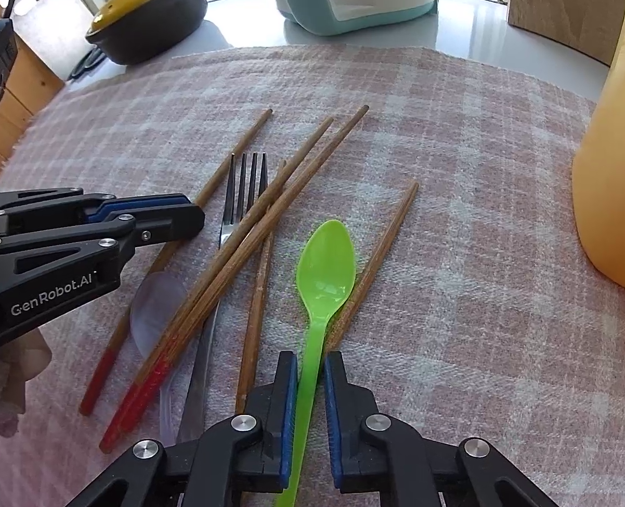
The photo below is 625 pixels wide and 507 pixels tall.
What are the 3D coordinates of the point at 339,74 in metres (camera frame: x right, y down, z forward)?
(0.019, -0.130, 0.204)

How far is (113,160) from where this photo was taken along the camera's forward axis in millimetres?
219

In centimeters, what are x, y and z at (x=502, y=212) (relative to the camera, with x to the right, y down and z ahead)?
(9.5, -2.2, 13.9)

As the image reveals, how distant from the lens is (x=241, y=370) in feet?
0.422

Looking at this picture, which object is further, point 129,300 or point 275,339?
point 129,300

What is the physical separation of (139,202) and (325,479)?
157 millimetres

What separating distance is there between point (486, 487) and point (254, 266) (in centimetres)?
13.1

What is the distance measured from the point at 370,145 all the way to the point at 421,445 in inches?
5.93

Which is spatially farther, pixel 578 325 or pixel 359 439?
pixel 578 325

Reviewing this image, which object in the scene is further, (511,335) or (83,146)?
(83,146)

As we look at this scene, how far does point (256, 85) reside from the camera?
0.701 feet

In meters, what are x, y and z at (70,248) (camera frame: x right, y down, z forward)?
(-0.085, -0.004, 0.089)

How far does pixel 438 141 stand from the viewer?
0.163 metres

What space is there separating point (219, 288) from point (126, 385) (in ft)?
0.256

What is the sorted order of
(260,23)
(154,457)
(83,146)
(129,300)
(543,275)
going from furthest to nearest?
(260,23)
(83,146)
(129,300)
(543,275)
(154,457)

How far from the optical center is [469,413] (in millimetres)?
106

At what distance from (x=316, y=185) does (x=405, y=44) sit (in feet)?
0.538

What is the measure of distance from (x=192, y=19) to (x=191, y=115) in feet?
0.666

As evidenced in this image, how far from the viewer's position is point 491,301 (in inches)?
4.85

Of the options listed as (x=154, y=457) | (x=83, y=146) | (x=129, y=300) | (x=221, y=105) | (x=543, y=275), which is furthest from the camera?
(x=83, y=146)

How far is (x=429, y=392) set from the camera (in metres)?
0.113

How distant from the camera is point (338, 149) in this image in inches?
6.78

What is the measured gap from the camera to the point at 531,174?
0.474 ft
